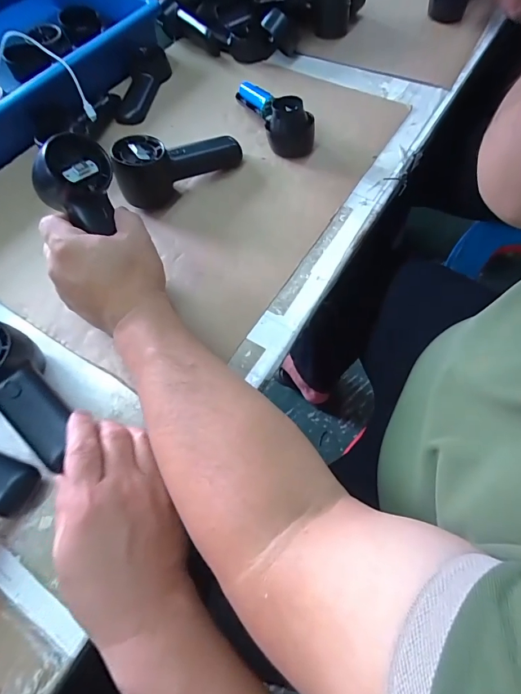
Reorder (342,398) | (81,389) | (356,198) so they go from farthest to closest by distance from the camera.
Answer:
(342,398), (356,198), (81,389)

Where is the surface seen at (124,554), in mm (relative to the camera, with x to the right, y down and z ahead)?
(-85, 131, 277)

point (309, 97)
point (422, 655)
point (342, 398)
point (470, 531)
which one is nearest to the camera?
point (422, 655)

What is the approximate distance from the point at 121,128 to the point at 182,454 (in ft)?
1.609

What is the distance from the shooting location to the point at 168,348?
1.064 ft

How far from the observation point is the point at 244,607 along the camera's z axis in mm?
227

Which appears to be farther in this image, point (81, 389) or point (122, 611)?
point (81, 389)

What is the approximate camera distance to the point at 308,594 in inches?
8.10

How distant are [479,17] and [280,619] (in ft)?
2.718

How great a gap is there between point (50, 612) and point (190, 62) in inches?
27.79

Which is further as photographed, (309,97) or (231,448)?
(309,97)

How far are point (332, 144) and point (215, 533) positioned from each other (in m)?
0.461

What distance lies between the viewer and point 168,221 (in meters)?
0.465

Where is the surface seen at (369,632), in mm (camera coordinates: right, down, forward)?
(48, 120, 177)

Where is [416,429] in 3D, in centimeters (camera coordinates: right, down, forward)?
(12.7, 6.4, 31.6)

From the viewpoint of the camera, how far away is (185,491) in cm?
26.7

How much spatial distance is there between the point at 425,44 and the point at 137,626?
0.820 metres

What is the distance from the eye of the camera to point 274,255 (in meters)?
0.427

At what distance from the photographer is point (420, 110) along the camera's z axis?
494mm

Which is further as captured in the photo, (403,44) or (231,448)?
(403,44)

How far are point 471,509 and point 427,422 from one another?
7.6cm

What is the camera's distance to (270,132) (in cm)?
46.7

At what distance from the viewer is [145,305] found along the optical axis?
0.353 metres
